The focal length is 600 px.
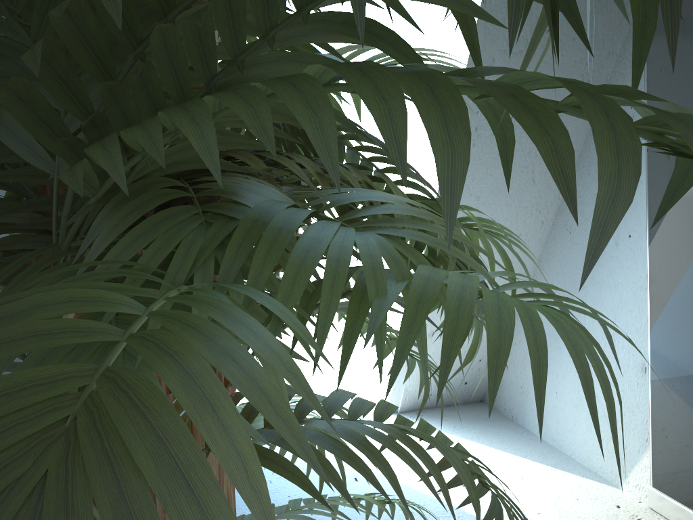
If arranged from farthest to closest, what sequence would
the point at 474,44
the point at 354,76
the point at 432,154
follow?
the point at 432,154 > the point at 474,44 > the point at 354,76

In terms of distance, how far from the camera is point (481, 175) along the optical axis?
181 cm

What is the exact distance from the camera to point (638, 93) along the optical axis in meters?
0.21

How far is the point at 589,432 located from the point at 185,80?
6.25 feet

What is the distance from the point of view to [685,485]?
1.50 m

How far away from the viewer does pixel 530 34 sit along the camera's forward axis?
1545 mm

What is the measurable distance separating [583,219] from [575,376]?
51cm

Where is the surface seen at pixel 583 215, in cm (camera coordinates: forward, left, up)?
(184, -72, 14)

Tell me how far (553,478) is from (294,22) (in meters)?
1.87

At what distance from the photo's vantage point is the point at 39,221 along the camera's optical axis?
0.43 m

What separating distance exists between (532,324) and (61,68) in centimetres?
25

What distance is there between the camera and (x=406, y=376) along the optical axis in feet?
2.71

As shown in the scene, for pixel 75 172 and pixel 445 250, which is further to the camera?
pixel 445 250

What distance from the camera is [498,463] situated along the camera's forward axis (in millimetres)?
1966

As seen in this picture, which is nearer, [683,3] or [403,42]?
[403,42]

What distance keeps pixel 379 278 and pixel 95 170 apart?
0.55 ft

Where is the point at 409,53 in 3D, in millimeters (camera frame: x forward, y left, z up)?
(266, -28, 92)

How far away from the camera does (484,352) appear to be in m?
2.39

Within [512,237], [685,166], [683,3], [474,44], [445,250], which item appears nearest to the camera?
[685,166]

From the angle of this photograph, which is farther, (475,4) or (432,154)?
(432,154)

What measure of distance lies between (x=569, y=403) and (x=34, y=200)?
6.22 feet

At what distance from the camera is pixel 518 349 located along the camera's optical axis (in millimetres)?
2280

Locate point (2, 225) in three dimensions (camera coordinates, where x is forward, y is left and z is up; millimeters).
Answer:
(468, 268, 27)
